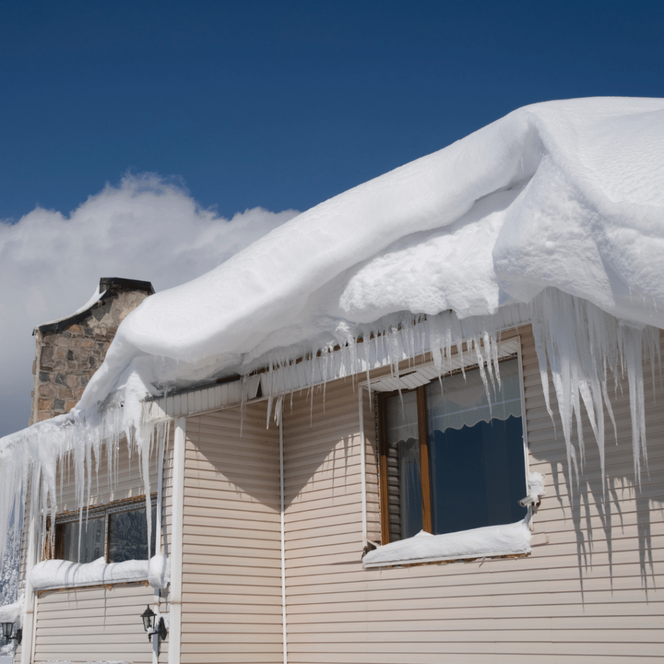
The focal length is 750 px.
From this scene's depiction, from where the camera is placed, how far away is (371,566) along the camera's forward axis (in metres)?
6.45

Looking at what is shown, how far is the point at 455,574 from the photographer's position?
588cm

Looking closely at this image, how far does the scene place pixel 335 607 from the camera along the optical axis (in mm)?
6691

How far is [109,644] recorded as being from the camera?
24.0 ft

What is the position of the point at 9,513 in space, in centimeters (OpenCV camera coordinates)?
(-376, 211, 871)

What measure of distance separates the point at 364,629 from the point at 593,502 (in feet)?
7.82

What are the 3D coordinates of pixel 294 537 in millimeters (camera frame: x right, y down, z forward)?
(-359, 1984, 7203)

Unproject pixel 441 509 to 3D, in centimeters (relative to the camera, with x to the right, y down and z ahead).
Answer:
(92, 149, 625)

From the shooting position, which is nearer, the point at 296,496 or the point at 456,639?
the point at 456,639

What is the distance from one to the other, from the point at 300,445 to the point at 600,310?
3.61 meters

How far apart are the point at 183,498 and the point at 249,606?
117 cm

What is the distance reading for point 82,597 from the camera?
7.82 metres

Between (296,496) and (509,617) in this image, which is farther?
(296,496)

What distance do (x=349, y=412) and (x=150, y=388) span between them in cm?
191

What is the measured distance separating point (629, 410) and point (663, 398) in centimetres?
23

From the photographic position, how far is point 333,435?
7.08m

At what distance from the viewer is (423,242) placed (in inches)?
216

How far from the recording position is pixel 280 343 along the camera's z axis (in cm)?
658

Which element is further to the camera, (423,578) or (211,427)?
(211,427)

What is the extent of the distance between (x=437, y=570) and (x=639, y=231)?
130 inches

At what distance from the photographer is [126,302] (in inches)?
473
